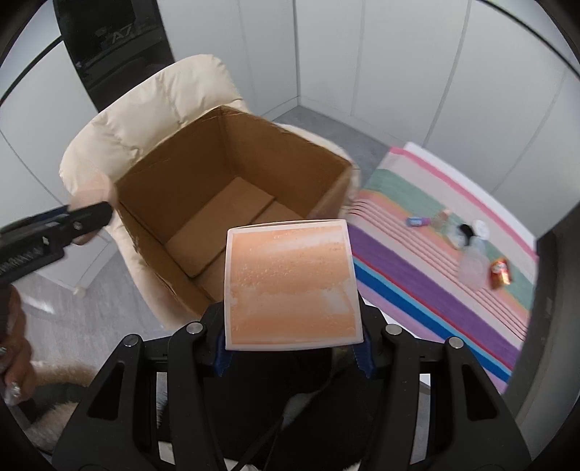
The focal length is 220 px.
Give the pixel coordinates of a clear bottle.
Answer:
(471, 268)

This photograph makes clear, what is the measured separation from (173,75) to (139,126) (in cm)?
15.8

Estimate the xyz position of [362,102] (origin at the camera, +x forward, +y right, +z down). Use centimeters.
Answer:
(107.2, 40.3, -71.8)

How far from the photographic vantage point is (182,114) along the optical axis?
0.476m

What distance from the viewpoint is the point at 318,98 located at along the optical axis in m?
1.266

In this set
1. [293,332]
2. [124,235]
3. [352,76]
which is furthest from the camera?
[352,76]

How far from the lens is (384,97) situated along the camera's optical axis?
95.1 centimetres

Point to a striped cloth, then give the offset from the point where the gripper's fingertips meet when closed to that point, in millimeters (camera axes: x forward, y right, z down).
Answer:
(435,261), offset (259, 295, 29)

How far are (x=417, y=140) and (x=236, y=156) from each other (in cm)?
100.3

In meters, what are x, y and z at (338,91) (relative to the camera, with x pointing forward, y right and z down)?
(1.123, 0.281, -0.819)

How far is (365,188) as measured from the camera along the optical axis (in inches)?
19.33

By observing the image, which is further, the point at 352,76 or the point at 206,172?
the point at 352,76

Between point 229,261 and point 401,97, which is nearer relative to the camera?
point 229,261

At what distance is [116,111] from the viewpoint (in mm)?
352

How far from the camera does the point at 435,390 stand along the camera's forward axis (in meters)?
0.051

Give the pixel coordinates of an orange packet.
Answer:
[500,272]

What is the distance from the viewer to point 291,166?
0.384 metres

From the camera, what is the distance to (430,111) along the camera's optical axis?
814 millimetres

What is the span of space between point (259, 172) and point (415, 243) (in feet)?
1.203

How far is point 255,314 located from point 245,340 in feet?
0.035
